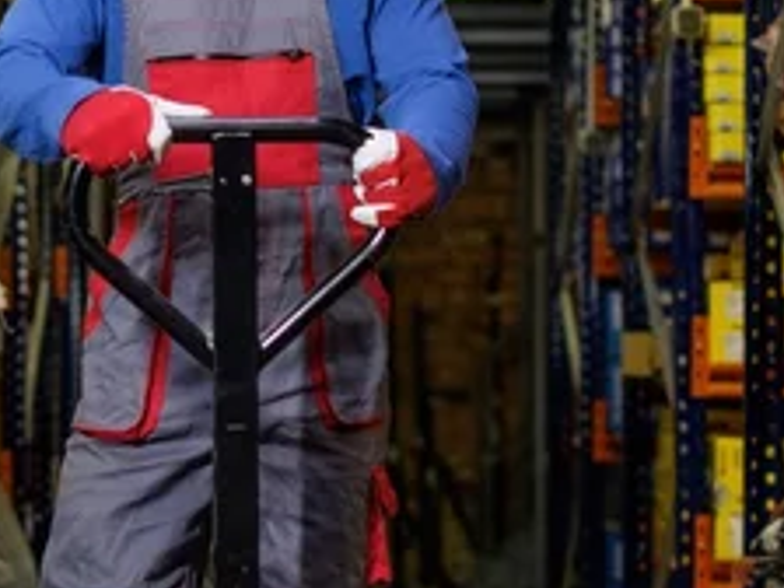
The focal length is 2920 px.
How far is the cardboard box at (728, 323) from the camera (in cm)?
850.8
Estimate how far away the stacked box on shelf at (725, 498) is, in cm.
873.4
